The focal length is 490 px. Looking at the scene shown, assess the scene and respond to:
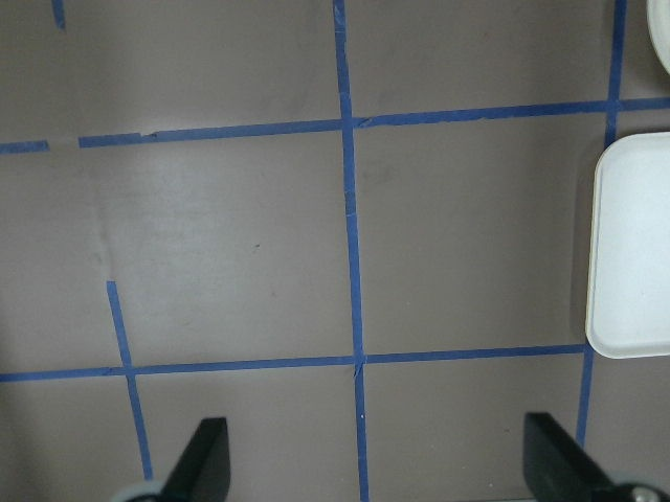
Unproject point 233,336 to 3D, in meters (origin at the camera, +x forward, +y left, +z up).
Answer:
(0.507, 0.107, -0.089)

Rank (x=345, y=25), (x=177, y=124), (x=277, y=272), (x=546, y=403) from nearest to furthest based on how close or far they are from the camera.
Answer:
(x=345, y=25) → (x=177, y=124) → (x=277, y=272) → (x=546, y=403)

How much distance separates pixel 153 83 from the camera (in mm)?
436

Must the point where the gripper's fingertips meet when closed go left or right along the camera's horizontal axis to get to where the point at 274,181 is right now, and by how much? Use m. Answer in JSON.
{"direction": "left", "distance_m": 0.071}

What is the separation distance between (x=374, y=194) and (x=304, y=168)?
70mm

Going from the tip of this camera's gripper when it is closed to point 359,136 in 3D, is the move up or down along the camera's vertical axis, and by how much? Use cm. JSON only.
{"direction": "up", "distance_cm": 16.3}

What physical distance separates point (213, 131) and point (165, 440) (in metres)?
0.348

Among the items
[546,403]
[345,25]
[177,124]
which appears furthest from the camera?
[546,403]

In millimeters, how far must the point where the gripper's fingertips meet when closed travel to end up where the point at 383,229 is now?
321

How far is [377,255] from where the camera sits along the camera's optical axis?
0.478m

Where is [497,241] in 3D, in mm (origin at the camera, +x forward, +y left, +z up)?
(470, -155, 10)

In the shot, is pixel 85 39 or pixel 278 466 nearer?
pixel 85 39

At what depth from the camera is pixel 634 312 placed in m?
0.486

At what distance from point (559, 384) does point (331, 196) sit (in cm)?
31.3

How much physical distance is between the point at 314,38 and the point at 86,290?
0.334 metres

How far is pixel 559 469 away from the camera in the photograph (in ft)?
0.399

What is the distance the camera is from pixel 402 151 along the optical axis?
44.8cm

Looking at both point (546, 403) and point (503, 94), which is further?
point (546, 403)

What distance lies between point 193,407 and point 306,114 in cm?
33.5

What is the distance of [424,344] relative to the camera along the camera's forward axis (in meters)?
0.505

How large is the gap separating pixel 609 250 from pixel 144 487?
0.569m

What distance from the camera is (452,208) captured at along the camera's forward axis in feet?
1.517

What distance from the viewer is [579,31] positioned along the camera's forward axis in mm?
415

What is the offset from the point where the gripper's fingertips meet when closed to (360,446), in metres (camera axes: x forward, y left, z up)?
(0.382, -0.014, -0.160)

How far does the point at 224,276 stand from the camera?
1.601 feet

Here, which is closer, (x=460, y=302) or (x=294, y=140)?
(x=294, y=140)

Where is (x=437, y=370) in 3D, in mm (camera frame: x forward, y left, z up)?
(513, -105, -126)
